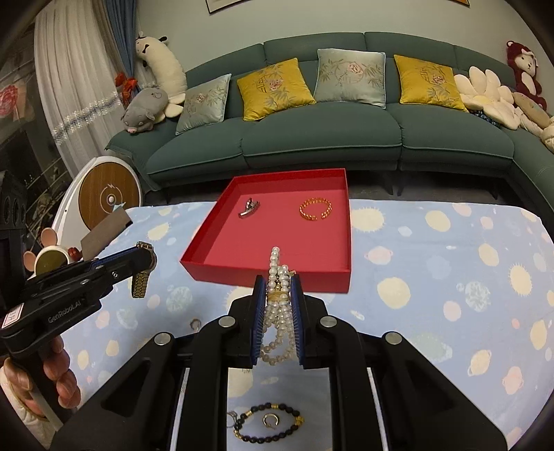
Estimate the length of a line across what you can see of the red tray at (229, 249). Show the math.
Physical size ≈ 25.4 cm
Edge pixels: (198, 230), (350, 230)
Size in the image = 350 − 198 = 152 px
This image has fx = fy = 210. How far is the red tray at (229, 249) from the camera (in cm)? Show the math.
Distance from the camera = focal length × physical size ÷ size in the image = 210 × 25.4 ÷ 152 = 35.1 cm
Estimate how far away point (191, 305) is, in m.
0.289
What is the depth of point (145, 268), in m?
0.150
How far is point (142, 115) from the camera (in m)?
1.012
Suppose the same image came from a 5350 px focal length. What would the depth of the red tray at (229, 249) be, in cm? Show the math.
Distance from the camera = focal length × physical size ÷ size in the image = 5350 × 25.4 ÷ 152 = 894.0 cm
